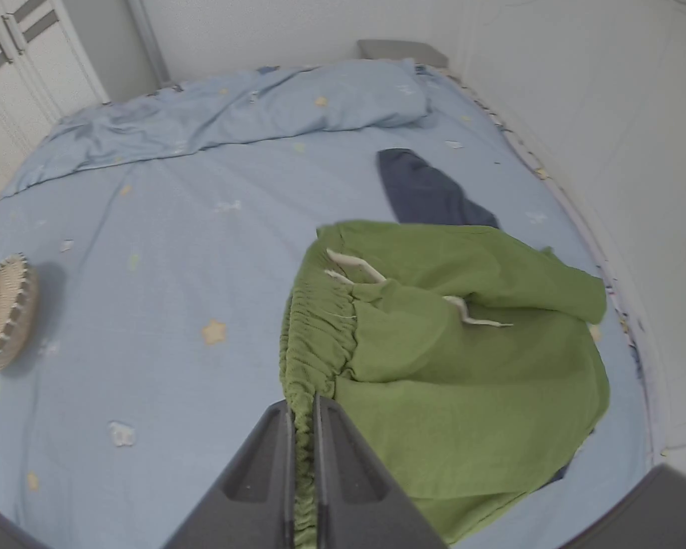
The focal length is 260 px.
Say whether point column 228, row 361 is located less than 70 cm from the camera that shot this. Yes
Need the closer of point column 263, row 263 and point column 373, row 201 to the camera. Point column 263, row 263
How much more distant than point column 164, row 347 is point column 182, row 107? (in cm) 24.9 cm
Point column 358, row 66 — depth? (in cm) 64.4 cm
